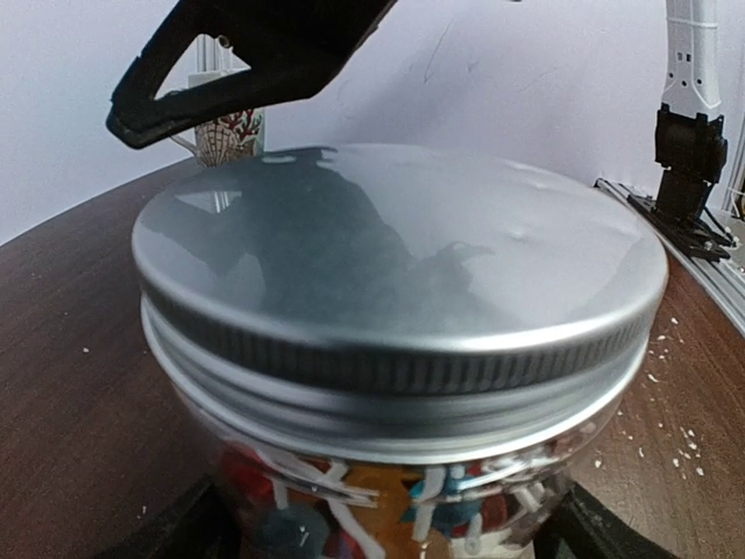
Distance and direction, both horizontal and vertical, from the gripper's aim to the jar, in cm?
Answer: Right 0.1 centimeters, then up 6.4 centimeters.
